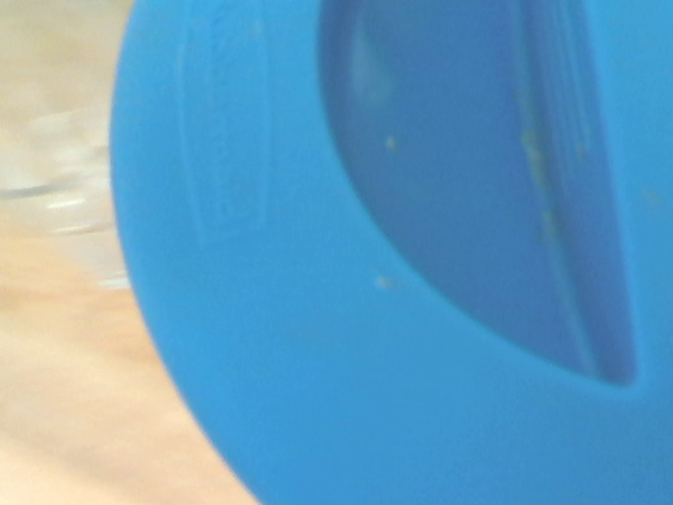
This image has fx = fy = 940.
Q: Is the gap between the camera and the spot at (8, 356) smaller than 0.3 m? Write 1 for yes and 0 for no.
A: 0
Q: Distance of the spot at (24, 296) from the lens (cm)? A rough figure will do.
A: Approximately 45 cm
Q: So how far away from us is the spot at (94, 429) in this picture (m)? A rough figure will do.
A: Approximately 0.43 m
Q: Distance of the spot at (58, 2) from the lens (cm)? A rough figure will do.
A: Approximately 49 cm
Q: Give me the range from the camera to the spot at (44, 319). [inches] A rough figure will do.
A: Approximately 17 in
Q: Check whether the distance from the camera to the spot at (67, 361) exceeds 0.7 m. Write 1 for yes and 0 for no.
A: 0
